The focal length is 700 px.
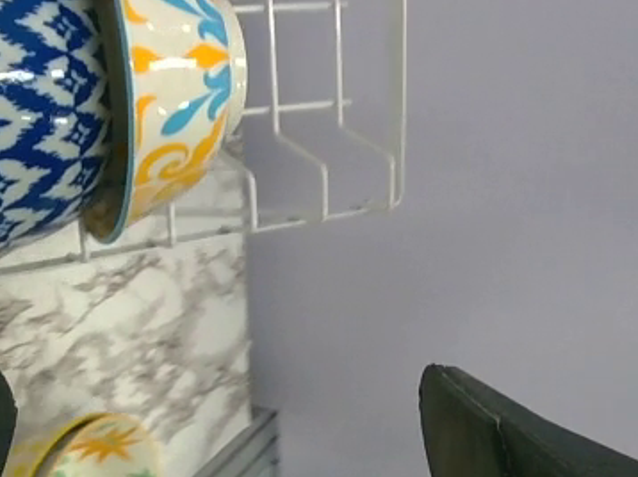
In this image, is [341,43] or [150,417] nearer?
[150,417]

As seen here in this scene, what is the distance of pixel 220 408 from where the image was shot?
2.122 feet

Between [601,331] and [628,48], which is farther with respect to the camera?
[601,331]

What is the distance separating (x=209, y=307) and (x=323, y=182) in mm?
160

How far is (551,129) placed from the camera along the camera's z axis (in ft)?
2.002

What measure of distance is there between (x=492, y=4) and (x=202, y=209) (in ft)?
0.968

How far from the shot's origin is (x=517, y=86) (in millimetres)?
614

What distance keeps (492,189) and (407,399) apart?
0.223 meters

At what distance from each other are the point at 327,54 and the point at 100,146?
47.7 centimetres

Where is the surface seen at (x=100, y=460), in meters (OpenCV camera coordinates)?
(-0.135, 0.137, 0.413)

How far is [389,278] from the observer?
0.683 m

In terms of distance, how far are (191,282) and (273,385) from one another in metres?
0.218

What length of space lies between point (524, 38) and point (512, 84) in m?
0.037

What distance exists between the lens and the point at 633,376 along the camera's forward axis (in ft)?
2.032

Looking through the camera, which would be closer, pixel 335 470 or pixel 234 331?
pixel 234 331

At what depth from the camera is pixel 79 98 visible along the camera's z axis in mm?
199

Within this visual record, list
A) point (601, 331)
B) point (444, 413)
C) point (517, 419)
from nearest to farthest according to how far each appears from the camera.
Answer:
point (517, 419) < point (444, 413) < point (601, 331)

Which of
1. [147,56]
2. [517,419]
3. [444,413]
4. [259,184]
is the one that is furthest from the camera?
[259,184]

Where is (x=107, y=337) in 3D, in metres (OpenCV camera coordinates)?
(-0.148, 0.069, 0.475)

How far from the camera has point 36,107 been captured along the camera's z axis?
18.8cm

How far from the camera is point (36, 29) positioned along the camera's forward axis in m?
0.187

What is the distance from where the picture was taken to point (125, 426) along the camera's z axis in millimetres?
395

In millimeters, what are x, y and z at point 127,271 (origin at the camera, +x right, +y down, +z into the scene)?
(-138, 24, 493)
